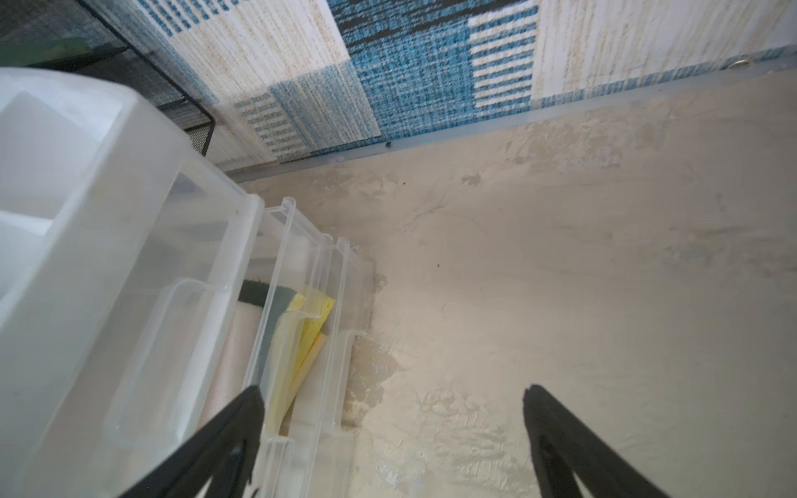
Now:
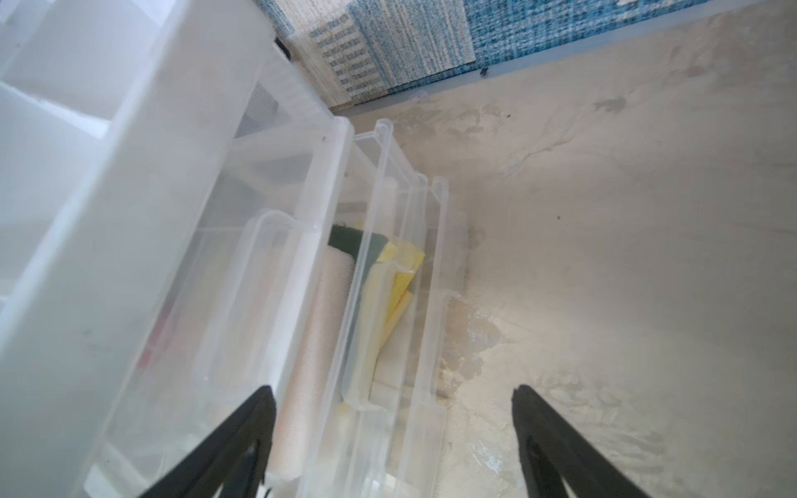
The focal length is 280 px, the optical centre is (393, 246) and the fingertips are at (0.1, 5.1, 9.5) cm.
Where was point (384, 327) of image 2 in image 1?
[295, 367]
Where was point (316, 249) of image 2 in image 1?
[227, 306]
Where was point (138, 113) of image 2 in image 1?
[71, 224]
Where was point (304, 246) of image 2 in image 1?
[215, 304]
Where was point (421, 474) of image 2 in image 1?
out of view
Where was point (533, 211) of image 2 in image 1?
[421, 260]
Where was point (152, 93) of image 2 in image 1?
[80, 208]
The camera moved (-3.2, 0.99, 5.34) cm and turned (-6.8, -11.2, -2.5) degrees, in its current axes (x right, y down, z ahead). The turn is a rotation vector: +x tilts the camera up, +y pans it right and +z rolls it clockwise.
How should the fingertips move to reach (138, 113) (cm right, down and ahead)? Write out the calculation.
Same point in image 1: (71, 224)
Lens distortion: small, but non-square pixels can throw off triangulation
Depth ≈ 9.2 cm
Right of the camera ≈ -8.4 cm
Down from the camera ≈ -4.1 cm
From the fingertips = (right, down, depth) - fingertips = (-8.4, -4.1, 9.2) - (0.1, 5.1, 9.5) = (-8.5, -9.2, -0.3) cm
Between the fingers? no
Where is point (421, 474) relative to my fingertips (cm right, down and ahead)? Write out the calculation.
Same point in image 1: out of view, so can't triangulate
Depth ≈ 21.7 cm
Right of the camera ≈ 2.1 cm
Down from the camera ≈ 16.5 cm
From the fingertips = (right, down, depth) - fingertips = (2.1, 16.5, 21.7) - (0.1, 5.1, 9.5) = (2.0, 11.4, 12.2) cm
Between the fingers? no
